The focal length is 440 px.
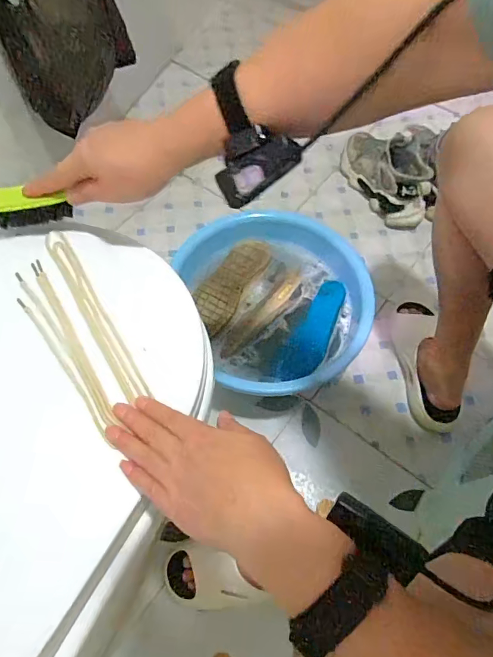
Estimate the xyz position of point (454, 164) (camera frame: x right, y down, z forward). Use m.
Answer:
(0.297, -0.232, 0.653)

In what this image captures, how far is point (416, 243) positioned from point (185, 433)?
0.835 meters

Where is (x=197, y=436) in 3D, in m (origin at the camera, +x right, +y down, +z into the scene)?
(-0.038, 0.085, 0.335)

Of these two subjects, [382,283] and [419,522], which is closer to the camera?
[419,522]

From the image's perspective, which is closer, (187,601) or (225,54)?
(187,601)

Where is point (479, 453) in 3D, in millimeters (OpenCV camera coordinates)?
(433, 234, 797)

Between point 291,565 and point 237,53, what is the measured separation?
161.8 cm

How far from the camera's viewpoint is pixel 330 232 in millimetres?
879

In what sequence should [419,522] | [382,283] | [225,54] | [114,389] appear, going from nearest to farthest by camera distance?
[114,389] < [419,522] < [382,283] < [225,54]

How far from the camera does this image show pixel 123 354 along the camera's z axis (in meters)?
0.418

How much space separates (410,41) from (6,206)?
0.387m

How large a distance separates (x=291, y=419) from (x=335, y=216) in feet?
1.684

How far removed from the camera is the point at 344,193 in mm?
1084

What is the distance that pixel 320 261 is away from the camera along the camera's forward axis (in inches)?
34.84

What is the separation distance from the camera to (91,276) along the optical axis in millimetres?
462

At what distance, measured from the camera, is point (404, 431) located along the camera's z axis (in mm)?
836

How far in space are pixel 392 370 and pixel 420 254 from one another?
28.9 centimetres

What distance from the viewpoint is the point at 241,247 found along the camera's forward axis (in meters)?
0.875

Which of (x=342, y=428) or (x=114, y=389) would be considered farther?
(x=342, y=428)

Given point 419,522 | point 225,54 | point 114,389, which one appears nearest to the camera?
point 114,389

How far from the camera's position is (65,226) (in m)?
0.486

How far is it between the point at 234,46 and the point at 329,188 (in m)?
0.736

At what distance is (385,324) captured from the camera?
0.937 meters
